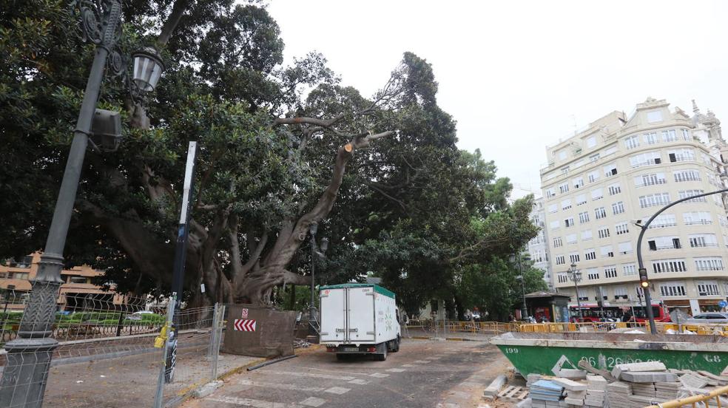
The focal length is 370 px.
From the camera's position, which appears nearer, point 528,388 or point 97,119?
point 97,119

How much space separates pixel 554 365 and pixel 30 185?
14769mm

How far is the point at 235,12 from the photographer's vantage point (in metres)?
18.2

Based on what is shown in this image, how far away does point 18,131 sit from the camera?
9.68 m

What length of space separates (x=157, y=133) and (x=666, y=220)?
52.4 meters

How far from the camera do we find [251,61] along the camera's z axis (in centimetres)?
1928

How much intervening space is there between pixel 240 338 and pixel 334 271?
8.71m

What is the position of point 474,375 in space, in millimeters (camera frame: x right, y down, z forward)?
(2921, 4543, 9820)

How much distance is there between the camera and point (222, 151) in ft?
34.3

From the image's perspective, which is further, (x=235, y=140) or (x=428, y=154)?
(x=428, y=154)

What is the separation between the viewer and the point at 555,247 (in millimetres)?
56031

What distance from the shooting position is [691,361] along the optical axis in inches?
279

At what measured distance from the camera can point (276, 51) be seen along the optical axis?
19266 millimetres

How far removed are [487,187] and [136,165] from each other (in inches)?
1312

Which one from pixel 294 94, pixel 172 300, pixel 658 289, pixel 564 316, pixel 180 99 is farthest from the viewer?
pixel 658 289

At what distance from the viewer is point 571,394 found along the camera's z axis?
5832mm

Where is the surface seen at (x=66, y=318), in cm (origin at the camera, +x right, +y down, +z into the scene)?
(-521, 202, 652)

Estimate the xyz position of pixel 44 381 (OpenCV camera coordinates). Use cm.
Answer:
(-317, 176, 368)

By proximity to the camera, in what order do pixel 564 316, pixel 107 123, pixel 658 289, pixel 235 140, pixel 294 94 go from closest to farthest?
pixel 107 123 < pixel 235 140 < pixel 294 94 < pixel 564 316 < pixel 658 289

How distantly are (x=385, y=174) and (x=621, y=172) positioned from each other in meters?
39.1

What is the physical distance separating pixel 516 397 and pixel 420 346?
11.1m

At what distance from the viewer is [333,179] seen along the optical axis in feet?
56.6

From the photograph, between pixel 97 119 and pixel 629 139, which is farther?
pixel 629 139
